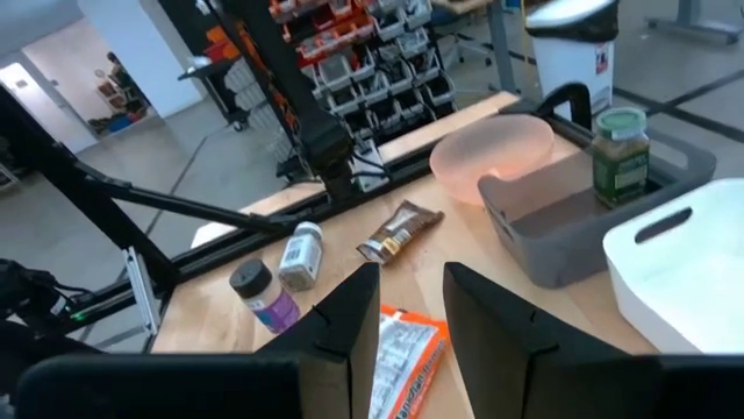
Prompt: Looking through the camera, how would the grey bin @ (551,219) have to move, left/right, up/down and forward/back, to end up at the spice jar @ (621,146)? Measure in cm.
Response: Right by 3.9 cm, up by 7.9 cm and back by 7.6 cm.

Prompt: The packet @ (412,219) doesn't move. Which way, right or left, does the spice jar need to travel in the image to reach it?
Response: Left.

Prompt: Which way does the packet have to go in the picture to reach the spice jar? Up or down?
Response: Up.

